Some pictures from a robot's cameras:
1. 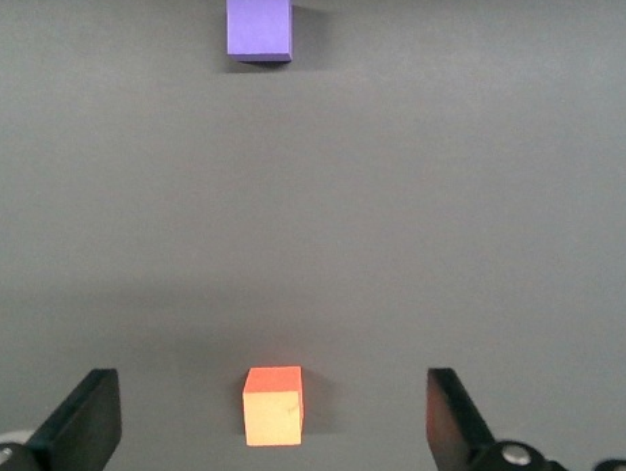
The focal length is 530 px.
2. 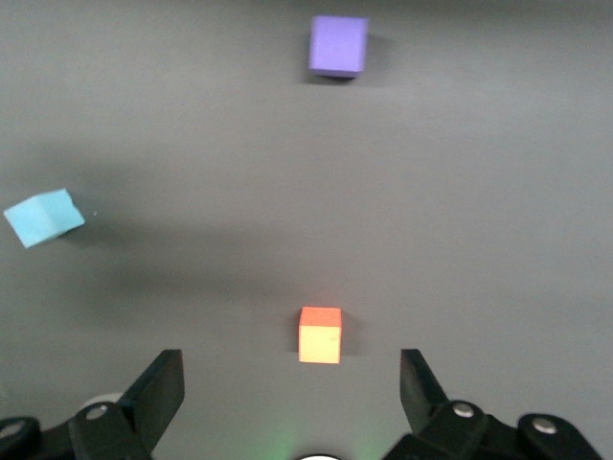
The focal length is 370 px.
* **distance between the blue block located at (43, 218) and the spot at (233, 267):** 28.3 centimetres
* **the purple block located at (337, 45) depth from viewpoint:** 45.2 centimetres
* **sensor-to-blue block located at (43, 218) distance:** 53.4 centimetres
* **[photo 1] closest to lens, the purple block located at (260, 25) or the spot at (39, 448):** the spot at (39, 448)
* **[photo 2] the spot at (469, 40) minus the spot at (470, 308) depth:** -9.7 centimetres
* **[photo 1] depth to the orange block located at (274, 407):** 58.0 centimetres
